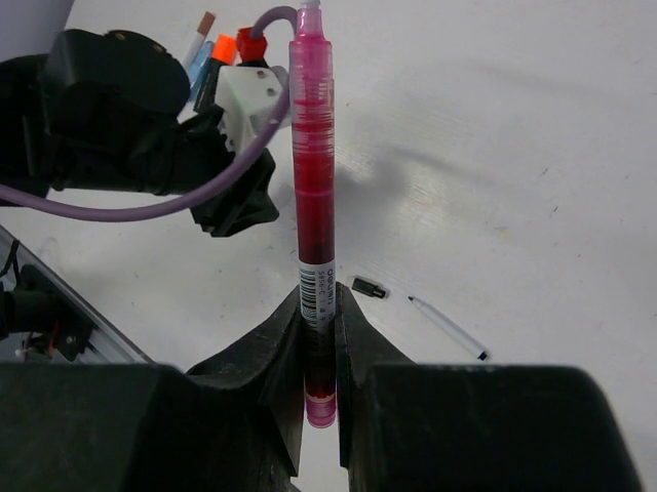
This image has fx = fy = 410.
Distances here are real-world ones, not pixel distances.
The straight-line distance between the point at (68,113) and the point at (202,334) is 342 millimeters.
The straight-line distance between the point at (596,180) and the point at (513,47) is 149 millimeters.
The straight-line distance between the point at (481,401) and the point at (122,288) is 634 millimeters.
Measured from the camera, the closer of the point at (122,288) and the point at (596,180) is the point at (596,180).
The point at (64,137) appears at a camera distance of 236 millimeters.
The camera is separated from the point at (68,113) by 221 millimeters.
Of the point at (513,47) and the point at (481,401), the one with the larger depth is the point at (513,47).
